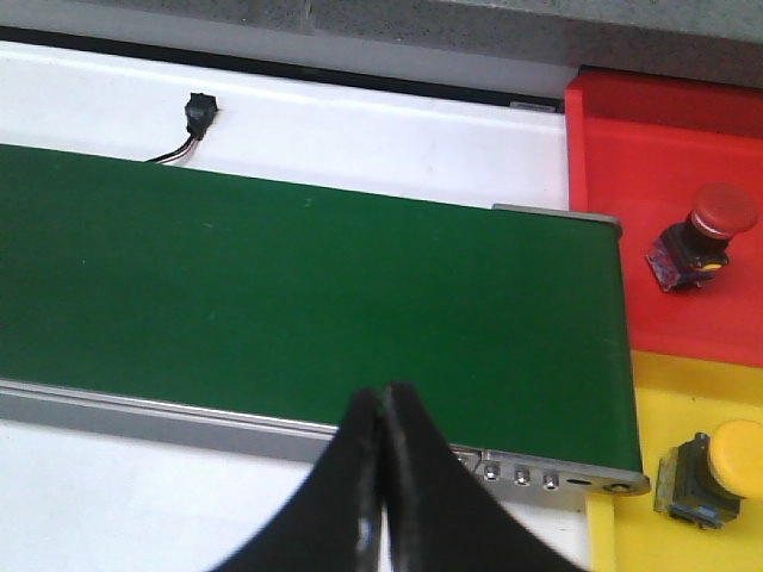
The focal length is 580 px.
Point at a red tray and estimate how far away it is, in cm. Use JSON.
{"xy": [650, 140], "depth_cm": 48.2}
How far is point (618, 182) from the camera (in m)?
0.46
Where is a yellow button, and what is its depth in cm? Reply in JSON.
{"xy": [737, 440], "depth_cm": 28.1}
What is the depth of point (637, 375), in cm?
35.6
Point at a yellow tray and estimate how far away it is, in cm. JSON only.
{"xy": [687, 396], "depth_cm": 35.8}
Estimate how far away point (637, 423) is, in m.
0.28
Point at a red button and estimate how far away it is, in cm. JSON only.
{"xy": [724, 213], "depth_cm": 34.6}
